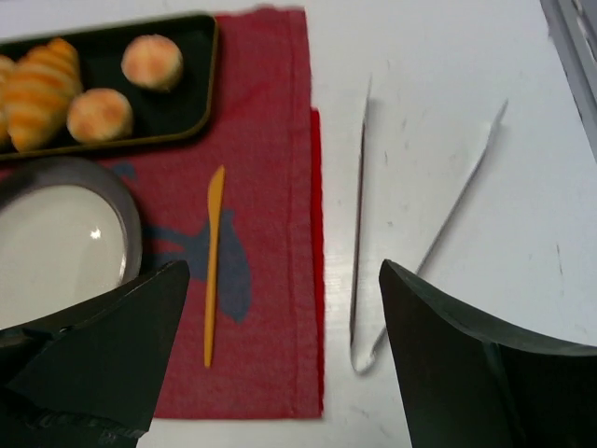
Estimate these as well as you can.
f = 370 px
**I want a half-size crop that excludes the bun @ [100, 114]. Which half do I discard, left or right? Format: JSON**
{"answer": "left"}

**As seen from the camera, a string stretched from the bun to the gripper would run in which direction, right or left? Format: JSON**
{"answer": "right"}

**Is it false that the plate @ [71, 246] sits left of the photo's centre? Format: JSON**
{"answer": "no"}

